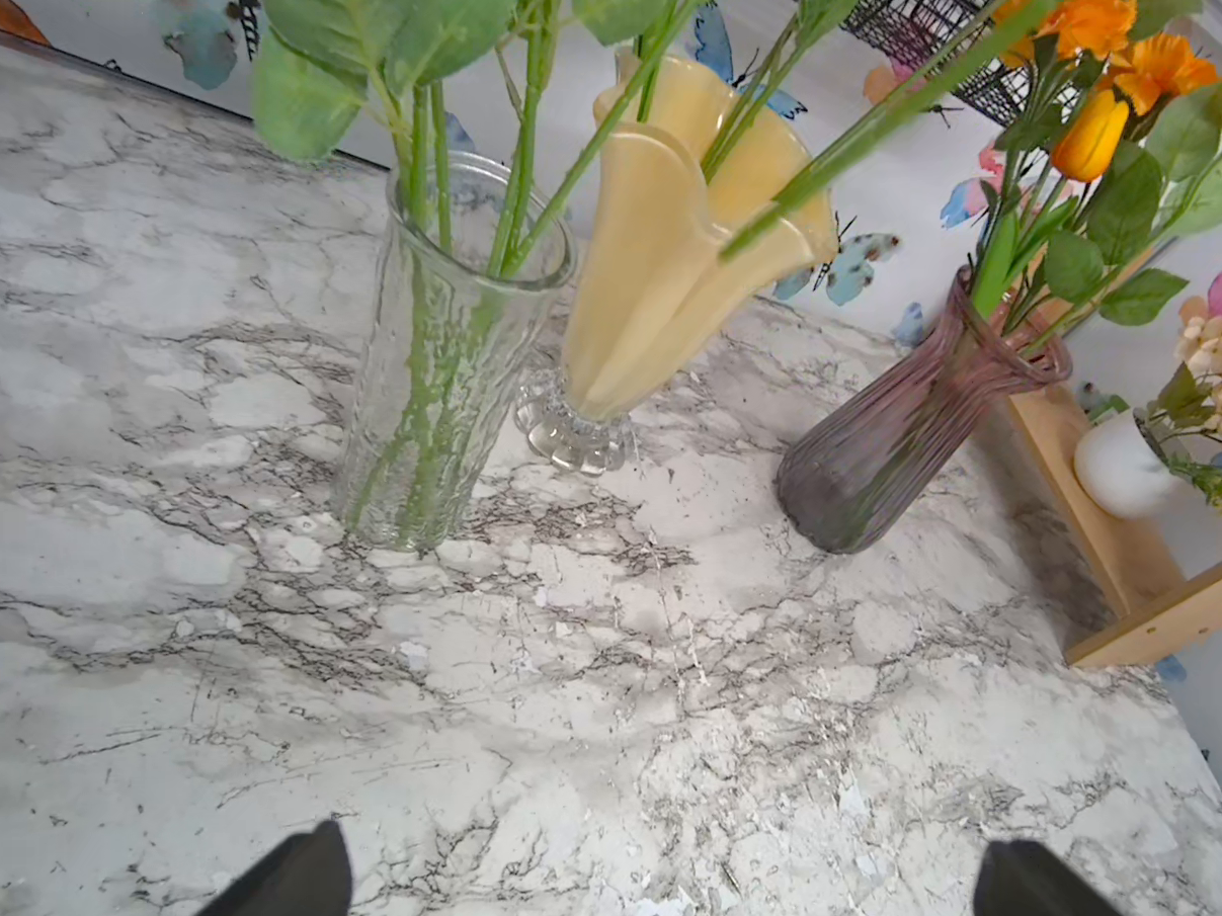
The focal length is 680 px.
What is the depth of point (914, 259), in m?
0.76
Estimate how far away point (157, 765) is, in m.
0.29
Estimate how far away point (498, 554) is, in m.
0.42
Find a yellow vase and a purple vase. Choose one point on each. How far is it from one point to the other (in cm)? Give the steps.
Yellow vase: at (661, 292), depth: about 35.4 cm
Purple vase: at (870, 456), depth: about 48.5 cm
Offset in the image plane: about 16.7 cm
Depth offset = 48.5 - 35.4 = 13.1 cm
Distance = sqrt(offset in the image plane^2 + depth offset^2) = sqrt(16.7^2 + 13.1^2) = 21.2 cm
